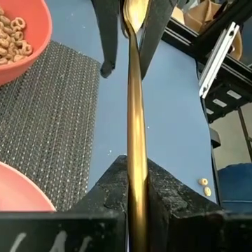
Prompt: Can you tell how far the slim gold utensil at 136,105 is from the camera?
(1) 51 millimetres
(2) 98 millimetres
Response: 2

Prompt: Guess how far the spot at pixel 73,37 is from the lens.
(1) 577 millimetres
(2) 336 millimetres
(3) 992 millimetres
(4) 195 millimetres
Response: 2

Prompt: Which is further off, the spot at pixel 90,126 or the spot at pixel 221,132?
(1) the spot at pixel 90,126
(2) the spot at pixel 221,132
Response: 2

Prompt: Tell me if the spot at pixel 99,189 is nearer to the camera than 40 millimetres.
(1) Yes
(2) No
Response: 2

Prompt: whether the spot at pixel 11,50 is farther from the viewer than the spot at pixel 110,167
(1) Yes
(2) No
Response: 1

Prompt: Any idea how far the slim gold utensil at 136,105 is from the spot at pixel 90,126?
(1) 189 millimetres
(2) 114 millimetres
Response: 1

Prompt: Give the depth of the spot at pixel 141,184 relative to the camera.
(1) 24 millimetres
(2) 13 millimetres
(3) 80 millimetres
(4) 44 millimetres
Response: 3

